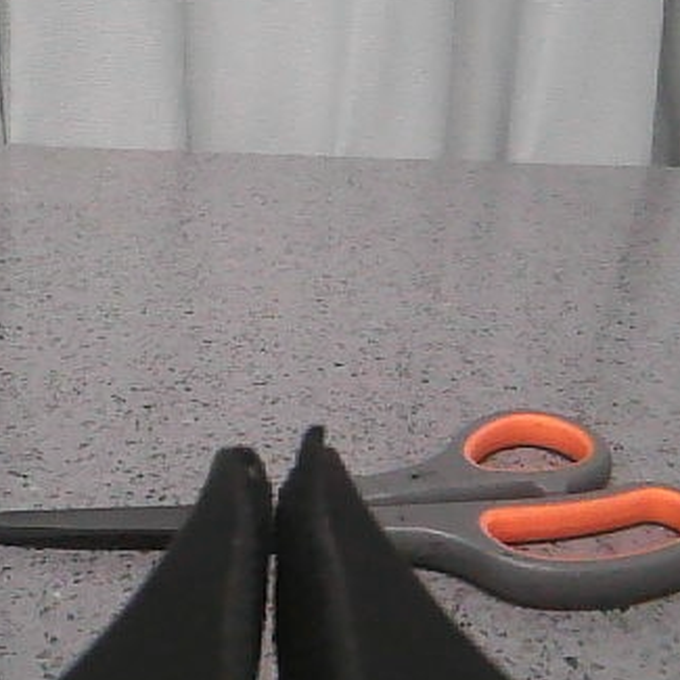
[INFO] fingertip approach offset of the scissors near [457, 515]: 13cm.
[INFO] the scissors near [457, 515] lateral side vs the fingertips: Right.
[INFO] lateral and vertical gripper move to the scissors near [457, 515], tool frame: 5cm to the right / 10cm down.
